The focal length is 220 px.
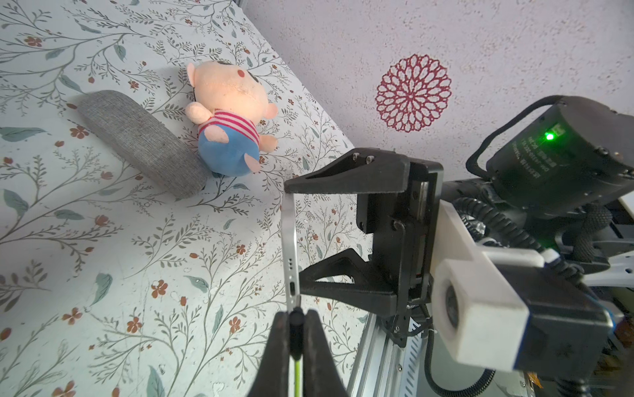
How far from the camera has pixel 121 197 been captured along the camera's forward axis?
25.3cm

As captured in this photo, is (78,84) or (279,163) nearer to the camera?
(78,84)

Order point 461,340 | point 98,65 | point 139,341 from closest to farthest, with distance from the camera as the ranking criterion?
point 461,340, point 139,341, point 98,65

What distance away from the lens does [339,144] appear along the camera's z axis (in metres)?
0.57

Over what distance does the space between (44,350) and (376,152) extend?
0.30 metres

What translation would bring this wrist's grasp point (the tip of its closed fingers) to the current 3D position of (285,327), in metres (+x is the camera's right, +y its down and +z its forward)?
(-0.006, -0.006, -0.014)

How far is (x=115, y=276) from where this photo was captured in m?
0.22

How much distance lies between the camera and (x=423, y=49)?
1.677 feet

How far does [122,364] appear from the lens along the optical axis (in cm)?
20.0

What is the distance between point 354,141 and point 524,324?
2.148ft

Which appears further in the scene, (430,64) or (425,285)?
(430,64)

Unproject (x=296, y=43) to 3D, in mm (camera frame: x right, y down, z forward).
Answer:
(-15, -411, 639)

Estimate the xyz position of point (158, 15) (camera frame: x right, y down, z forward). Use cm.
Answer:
(-25.9, -30.7, 40.1)

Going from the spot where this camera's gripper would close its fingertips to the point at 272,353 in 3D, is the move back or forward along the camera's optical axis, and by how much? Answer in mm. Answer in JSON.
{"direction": "back", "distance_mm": 25}

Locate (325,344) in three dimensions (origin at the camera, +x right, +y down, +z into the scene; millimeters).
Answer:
(8, 46, 73)

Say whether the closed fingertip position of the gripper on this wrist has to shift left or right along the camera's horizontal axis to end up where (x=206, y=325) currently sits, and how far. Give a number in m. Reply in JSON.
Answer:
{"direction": "left", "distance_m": 0.106}

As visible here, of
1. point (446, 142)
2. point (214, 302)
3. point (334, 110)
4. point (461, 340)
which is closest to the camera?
point (461, 340)

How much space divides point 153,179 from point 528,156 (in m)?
0.35

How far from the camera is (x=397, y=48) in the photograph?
1.750 ft

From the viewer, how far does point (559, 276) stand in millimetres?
96

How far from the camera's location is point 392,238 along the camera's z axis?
6.55 inches

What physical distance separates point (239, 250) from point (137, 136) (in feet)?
0.59

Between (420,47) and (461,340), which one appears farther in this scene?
(420,47)

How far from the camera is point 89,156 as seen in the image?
9.93 inches

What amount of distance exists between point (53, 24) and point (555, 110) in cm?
53.4

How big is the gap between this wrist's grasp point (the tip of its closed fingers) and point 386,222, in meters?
0.11

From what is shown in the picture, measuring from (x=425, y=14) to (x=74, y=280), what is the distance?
0.71m
